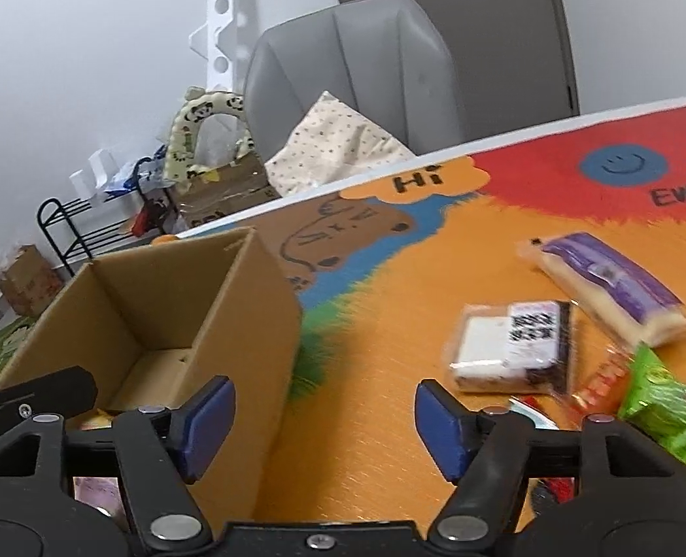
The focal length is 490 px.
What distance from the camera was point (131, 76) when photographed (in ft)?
5.938

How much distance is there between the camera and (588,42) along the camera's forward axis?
5.028ft

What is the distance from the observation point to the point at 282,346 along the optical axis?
0.989ft

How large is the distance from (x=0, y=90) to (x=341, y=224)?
87.51 inches

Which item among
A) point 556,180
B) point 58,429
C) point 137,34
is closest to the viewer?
point 58,429

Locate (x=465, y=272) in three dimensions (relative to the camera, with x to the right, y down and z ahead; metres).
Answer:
(0.096, -0.004, 0.374)

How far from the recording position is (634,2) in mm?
1090

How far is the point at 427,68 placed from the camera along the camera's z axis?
0.930 meters

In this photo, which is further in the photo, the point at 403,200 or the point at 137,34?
the point at 137,34

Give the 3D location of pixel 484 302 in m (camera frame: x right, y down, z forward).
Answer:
(0.101, 0.017, 0.341)

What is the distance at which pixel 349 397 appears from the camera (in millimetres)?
311

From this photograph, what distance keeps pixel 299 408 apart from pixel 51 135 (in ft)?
7.332

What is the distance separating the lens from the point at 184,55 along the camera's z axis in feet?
5.833

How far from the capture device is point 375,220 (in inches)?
18.96

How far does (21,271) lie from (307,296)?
2423mm

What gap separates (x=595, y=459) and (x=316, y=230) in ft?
1.447

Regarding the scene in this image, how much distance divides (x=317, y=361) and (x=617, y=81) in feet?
5.366

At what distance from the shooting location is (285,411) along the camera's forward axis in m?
0.316

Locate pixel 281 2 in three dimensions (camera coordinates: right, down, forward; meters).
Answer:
(-0.228, -1.071, 1.678)

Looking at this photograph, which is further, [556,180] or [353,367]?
[556,180]

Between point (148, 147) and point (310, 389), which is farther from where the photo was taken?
point (148, 147)

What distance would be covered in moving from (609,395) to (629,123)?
16.36 inches

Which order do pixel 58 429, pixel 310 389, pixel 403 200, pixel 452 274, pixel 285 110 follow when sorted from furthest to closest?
1. pixel 285 110
2. pixel 403 200
3. pixel 452 274
4. pixel 310 389
5. pixel 58 429
